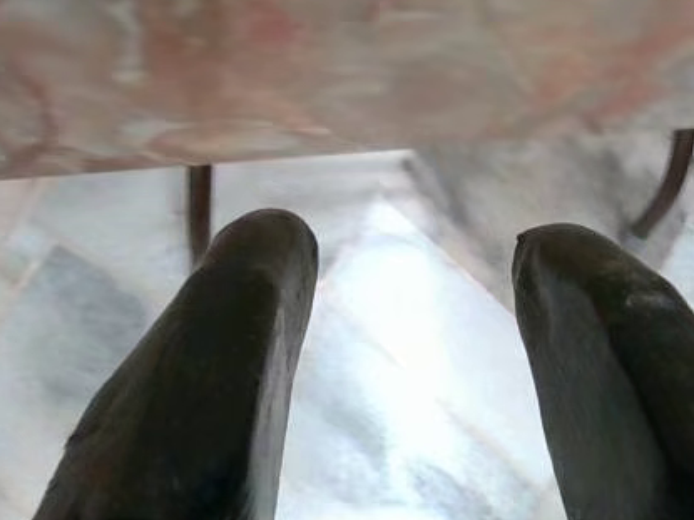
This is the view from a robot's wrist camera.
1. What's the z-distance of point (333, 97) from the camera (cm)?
It's about 37.8 cm away.
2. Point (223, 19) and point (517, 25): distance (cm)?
About 14.0 cm.
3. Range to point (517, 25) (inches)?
That's 12.4 in.
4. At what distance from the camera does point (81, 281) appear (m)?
Close to 0.694 m.
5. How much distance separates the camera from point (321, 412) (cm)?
It's roughly 69.5 cm from the lens.
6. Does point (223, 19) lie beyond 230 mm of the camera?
yep
